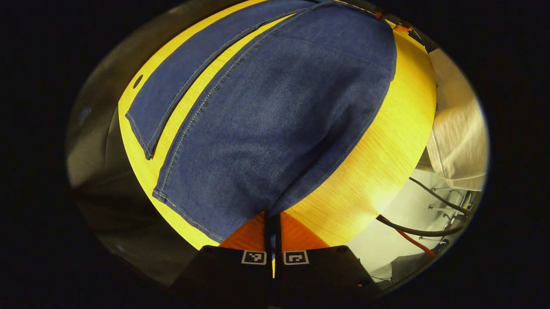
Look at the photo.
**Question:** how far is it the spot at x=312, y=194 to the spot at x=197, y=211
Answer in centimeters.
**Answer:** 15.6 cm

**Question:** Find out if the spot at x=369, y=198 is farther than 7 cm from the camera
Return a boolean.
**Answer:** true

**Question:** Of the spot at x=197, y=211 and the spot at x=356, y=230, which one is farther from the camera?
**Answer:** the spot at x=197, y=211

